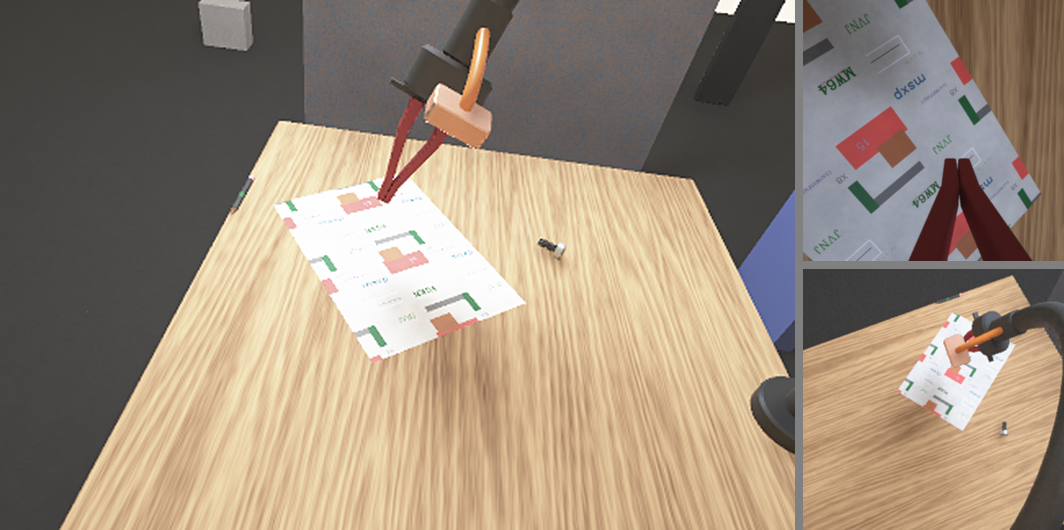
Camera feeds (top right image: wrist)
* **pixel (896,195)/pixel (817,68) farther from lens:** pixel (896,195)
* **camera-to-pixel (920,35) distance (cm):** 21.2
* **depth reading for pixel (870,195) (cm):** 20.4
